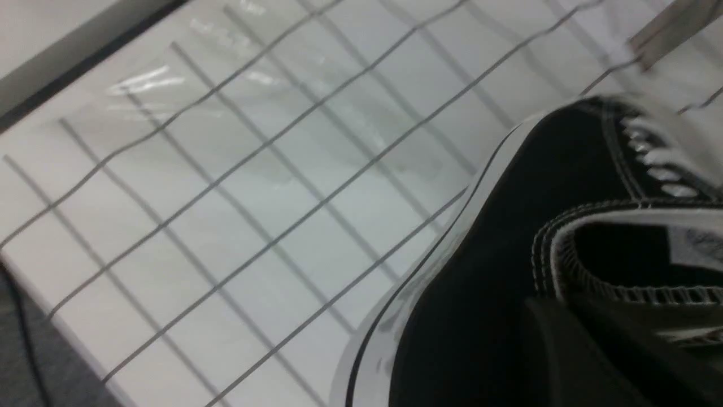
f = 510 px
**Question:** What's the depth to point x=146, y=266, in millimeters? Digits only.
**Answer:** 297

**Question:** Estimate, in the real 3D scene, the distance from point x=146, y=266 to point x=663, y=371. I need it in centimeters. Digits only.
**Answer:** 27

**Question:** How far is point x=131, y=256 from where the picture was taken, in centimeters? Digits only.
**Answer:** 30

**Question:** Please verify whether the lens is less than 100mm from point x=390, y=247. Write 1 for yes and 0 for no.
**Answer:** 0

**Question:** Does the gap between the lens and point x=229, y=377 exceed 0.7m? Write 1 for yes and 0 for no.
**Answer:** 0

